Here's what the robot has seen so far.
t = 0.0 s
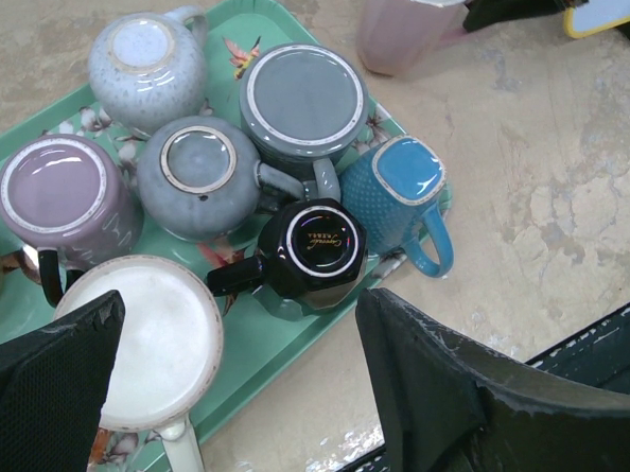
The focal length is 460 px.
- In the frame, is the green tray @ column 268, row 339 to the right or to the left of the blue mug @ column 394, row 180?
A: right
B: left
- B
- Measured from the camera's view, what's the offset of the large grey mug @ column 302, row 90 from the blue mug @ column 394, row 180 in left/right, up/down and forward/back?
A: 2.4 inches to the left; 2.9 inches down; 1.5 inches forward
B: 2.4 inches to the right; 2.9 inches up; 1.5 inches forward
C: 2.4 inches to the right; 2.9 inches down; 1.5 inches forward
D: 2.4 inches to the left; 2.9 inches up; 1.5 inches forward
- D
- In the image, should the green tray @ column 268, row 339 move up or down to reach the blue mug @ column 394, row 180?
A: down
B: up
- B
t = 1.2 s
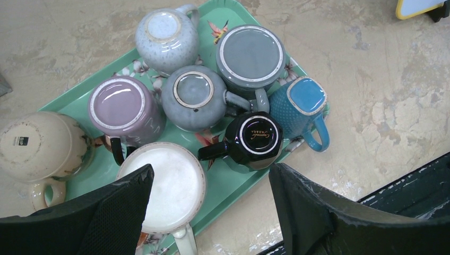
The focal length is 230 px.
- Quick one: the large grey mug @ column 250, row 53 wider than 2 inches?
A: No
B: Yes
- B
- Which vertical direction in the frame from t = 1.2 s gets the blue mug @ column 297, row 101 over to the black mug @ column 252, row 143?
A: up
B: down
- B
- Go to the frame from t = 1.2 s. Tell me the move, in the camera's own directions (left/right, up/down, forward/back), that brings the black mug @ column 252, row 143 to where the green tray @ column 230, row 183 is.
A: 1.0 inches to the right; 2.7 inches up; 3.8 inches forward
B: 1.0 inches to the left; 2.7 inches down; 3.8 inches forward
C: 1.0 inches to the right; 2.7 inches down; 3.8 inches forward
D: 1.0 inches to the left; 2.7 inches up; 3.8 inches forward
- B
